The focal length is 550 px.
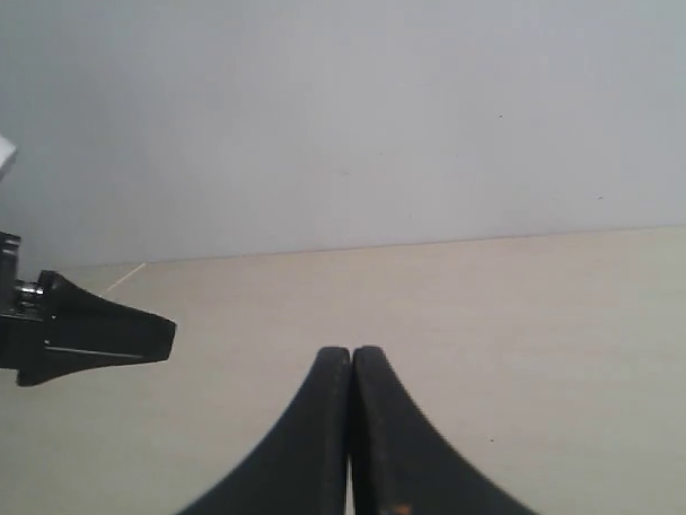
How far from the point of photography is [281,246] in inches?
36.34

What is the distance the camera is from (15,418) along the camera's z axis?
0.71 meters

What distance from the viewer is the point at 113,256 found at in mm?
1103

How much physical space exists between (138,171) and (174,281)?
0.20 metres

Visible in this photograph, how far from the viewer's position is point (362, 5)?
0.66m

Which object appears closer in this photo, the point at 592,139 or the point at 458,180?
the point at 592,139

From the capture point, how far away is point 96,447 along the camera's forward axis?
0.61 meters

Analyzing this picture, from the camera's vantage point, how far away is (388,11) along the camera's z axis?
0.65 metres

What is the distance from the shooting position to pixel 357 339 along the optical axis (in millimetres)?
640

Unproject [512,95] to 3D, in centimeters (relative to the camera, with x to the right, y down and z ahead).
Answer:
(19.8, -18.9, 64.3)

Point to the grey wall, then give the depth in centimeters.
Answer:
(328, 96), 73.6 centimeters

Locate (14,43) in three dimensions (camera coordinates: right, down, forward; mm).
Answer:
(-526, -342, 887)

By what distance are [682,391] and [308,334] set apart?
38.9 centimetres

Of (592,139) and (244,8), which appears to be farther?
(244,8)

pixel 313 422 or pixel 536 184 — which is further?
pixel 536 184

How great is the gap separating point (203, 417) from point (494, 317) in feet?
1.07

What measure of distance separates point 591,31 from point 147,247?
817 mm

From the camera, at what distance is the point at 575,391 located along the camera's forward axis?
474mm
